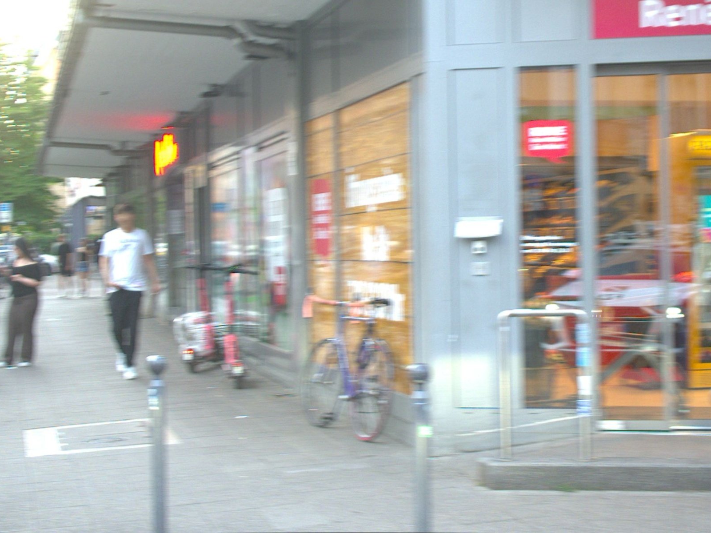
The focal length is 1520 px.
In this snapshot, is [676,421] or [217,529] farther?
[676,421]

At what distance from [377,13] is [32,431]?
14.3 ft

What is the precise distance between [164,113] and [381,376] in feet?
44.6

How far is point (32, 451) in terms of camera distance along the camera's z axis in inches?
433

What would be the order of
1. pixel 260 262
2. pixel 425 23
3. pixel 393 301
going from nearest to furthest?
pixel 425 23, pixel 393 301, pixel 260 262

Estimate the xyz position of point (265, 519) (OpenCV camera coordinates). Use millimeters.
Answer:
(-476, 1335, 8095)

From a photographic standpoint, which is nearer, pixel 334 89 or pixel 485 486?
pixel 485 486

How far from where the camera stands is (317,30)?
44.6 ft

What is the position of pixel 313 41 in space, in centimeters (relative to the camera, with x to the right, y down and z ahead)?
(-38, -200, 1363)

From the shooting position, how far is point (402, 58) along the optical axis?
10613 mm

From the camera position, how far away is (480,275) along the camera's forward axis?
9.67 metres

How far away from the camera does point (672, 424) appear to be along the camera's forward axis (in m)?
9.54

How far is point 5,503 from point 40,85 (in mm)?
72009

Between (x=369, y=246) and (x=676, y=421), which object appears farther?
(x=369, y=246)

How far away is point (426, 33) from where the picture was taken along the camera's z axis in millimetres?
9984

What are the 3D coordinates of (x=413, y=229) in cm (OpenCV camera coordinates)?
(40, -25, 1046)

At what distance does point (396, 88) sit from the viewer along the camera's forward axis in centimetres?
1078

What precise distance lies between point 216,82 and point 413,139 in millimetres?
9179

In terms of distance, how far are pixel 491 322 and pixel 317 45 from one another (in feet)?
15.6

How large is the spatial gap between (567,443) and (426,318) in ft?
4.40

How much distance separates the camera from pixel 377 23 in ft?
36.9

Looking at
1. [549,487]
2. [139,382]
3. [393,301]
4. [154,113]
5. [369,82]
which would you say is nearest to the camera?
[549,487]

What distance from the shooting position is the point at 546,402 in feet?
31.6
